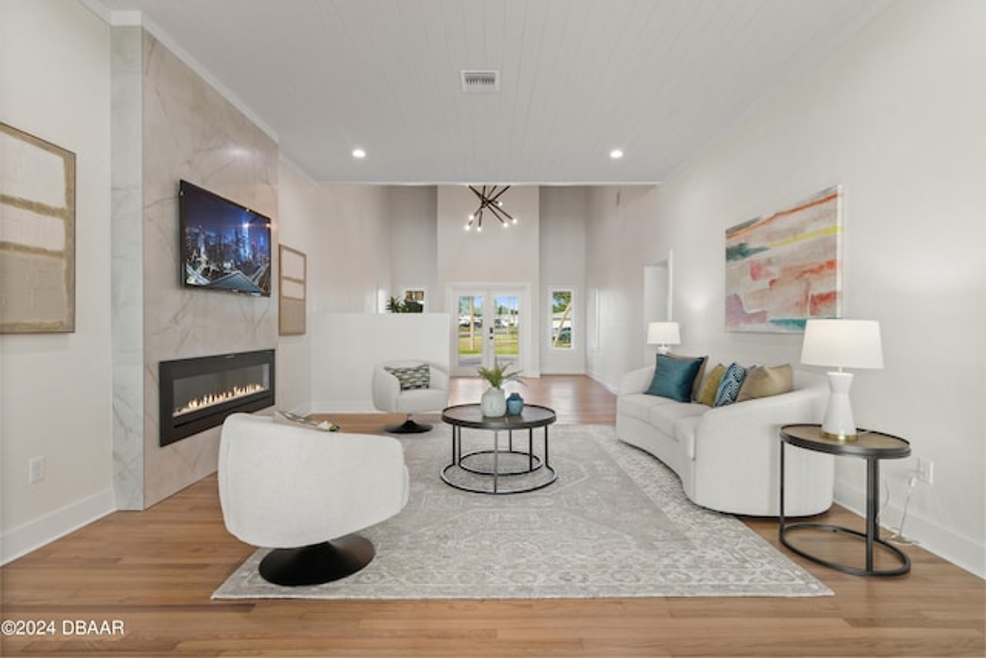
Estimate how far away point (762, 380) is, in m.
3.355
